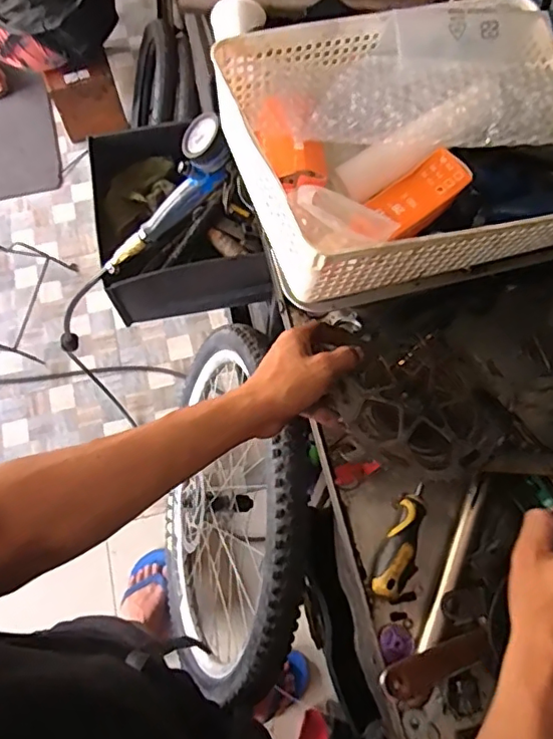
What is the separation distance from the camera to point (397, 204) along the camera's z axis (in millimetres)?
472

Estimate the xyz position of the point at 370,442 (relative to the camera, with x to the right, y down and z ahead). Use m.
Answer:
(0.089, 0.068, 0.530)

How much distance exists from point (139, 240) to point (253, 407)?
426 mm

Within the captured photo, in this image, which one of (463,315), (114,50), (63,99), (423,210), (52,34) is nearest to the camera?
(423,210)

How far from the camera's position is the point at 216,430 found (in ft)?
1.519

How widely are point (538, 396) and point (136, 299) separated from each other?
1.923 feet

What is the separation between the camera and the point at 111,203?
965 mm

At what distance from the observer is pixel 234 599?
106.5 cm

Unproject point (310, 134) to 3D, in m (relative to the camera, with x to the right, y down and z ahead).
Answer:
(0.029, -0.201, 0.481)

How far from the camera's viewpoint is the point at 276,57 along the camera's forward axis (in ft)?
1.737

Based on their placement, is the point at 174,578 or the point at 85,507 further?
the point at 174,578

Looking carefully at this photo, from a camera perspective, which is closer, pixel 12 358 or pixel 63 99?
pixel 12 358

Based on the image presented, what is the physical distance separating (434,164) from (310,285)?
0.151 meters

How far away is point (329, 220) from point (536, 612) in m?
0.314

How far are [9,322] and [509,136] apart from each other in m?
1.477

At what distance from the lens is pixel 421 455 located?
531 mm

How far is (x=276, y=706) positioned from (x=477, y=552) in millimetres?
903

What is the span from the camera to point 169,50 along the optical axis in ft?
4.878

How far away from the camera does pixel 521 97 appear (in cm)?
45.7

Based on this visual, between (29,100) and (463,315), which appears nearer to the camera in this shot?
(463,315)

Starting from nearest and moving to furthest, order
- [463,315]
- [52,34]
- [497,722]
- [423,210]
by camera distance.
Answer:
[497,722] < [423,210] < [463,315] < [52,34]

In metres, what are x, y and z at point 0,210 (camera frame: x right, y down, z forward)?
(-0.852, -0.491, 1.740)

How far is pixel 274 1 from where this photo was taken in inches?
30.84
